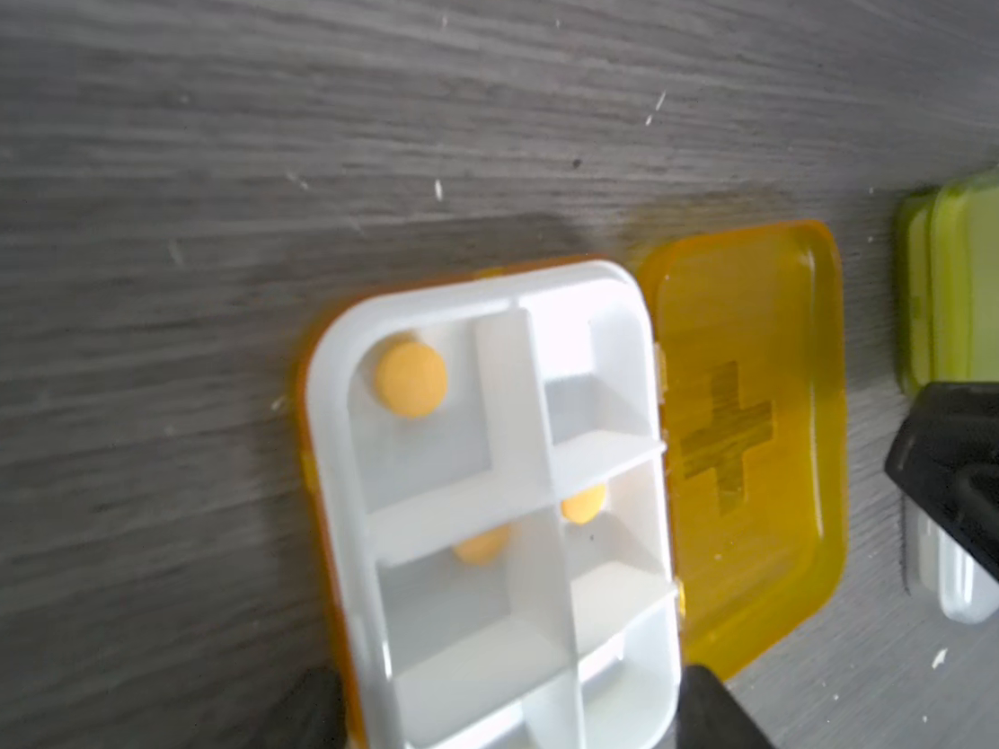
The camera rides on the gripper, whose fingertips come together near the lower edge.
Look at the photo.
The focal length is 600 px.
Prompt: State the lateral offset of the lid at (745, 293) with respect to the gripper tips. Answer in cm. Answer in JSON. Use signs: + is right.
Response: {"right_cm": 6.0}

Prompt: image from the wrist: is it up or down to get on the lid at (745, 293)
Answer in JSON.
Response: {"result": "up"}

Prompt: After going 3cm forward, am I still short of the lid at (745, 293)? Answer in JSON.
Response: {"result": true}

